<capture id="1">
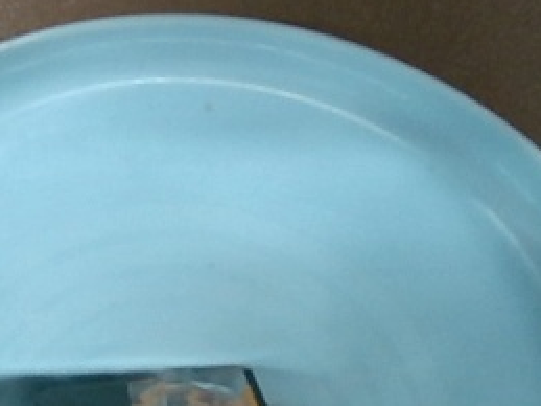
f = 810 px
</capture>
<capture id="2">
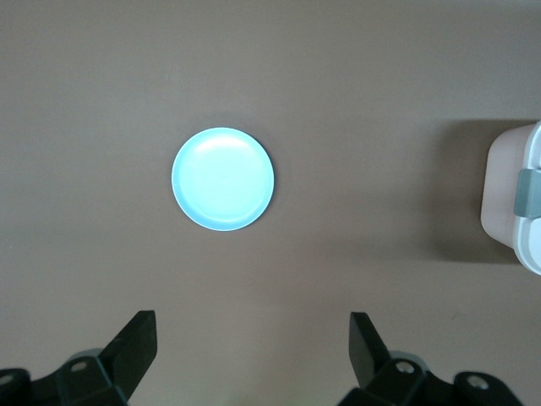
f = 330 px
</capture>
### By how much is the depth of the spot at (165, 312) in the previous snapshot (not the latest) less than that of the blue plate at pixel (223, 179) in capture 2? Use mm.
444

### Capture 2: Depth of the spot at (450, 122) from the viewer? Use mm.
571

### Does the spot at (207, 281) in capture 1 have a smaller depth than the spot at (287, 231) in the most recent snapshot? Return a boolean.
true

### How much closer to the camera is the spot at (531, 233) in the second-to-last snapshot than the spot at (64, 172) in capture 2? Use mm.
469

